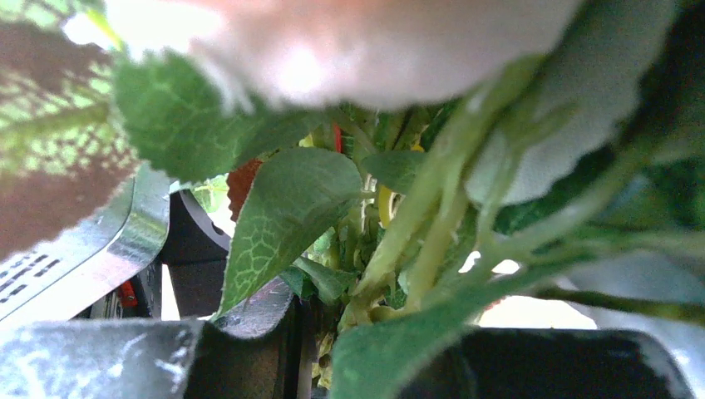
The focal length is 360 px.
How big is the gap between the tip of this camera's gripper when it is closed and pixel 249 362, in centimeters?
11.8

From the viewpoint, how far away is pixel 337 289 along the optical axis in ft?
0.319

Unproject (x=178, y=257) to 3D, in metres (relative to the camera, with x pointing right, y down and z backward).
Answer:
(-0.085, 0.027, -0.173)

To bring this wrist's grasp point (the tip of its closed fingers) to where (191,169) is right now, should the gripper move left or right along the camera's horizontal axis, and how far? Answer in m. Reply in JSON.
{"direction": "left", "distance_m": 0.026}

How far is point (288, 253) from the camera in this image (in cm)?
9.9

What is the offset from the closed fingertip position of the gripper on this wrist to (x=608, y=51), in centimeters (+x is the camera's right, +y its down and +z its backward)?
(4.0, -4.2, 9.9)

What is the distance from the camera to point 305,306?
3.34 inches

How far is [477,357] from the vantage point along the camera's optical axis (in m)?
0.032

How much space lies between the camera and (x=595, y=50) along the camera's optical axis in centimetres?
5.1

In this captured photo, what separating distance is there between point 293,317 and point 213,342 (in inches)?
1.83

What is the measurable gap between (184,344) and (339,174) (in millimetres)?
72

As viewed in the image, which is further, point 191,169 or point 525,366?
point 191,169

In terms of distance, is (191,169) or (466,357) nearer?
(466,357)

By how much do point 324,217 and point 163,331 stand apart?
6.8 cm

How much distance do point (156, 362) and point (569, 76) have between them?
6.3 cm

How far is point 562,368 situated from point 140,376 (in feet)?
0.119

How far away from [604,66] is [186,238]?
0.550 ft

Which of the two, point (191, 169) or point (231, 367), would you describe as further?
point (191, 169)

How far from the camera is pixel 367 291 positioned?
9.1cm

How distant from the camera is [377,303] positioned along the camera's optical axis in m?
0.086

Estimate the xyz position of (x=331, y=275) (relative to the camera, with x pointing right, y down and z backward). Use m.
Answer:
(-0.006, 0.021, -0.105)

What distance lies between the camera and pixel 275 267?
99 mm

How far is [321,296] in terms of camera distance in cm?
9.1

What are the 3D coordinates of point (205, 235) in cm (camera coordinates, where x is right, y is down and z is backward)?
(-7.0, 1.6, -17.1)
